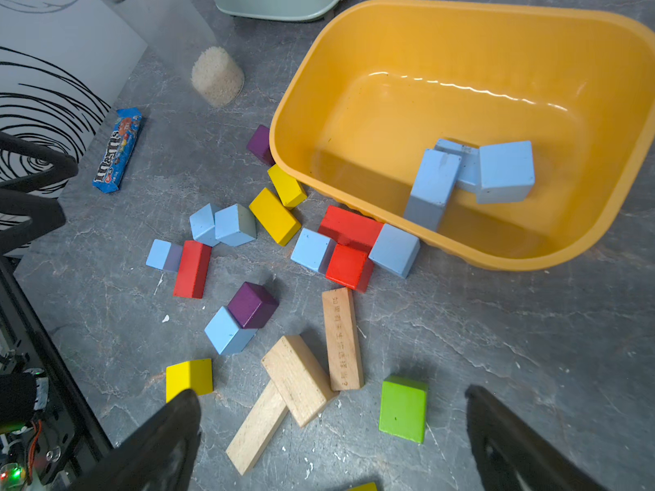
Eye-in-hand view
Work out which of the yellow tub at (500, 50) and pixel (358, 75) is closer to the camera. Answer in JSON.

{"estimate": "yellow tub at (500, 50)"}

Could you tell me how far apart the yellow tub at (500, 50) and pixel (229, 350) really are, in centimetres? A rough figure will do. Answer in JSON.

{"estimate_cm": 33}

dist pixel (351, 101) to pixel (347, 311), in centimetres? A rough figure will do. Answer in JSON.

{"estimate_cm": 21}

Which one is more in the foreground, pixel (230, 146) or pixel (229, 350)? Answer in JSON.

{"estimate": "pixel (229, 350)"}

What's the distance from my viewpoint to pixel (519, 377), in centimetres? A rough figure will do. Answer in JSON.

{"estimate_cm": 19}

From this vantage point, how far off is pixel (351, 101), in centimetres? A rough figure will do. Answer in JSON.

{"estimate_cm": 29}

